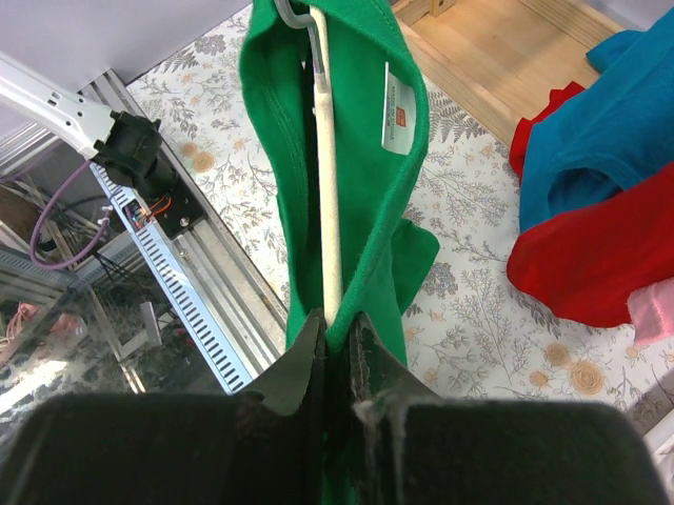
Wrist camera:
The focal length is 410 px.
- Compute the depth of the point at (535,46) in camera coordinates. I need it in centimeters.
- Its depth is about 67.2 centimeters.
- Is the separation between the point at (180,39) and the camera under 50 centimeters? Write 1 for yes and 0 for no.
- 0
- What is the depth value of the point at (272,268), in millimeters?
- 610 millimeters.
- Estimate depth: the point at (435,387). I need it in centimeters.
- Its depth is about 52.4 centimeters.
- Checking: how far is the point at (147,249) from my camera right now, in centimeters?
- Estimated at 64.9 centimeters.
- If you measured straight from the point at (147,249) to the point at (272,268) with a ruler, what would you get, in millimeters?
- The distance is about 209 millimeters.
